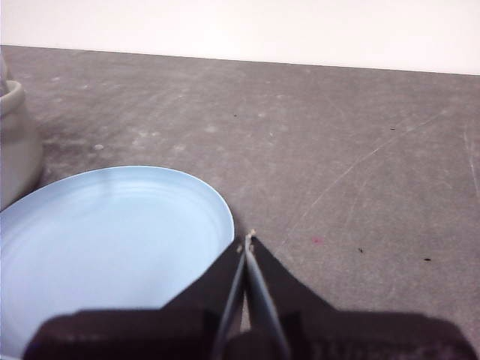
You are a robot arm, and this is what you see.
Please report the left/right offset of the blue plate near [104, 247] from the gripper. 11.8 cm left
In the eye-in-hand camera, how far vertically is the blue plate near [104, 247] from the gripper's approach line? 8.4 cm down
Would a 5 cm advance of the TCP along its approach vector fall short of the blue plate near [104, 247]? yes
